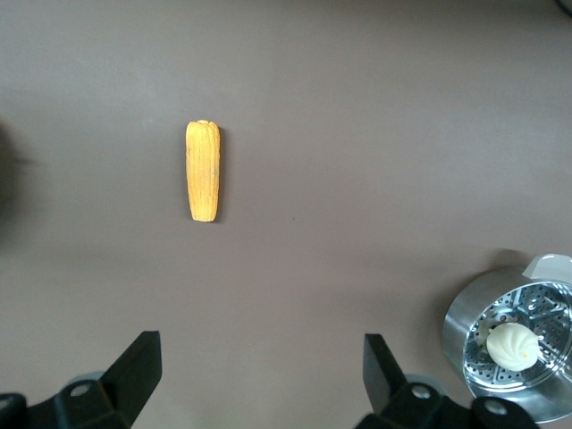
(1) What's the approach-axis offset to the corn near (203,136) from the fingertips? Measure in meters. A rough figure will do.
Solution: 0.37 meters more.
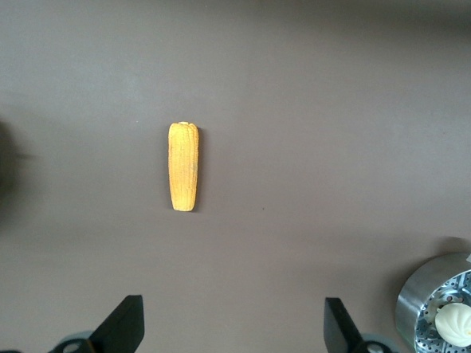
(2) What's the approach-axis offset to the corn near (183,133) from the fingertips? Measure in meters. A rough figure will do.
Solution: 0.37 meters more.
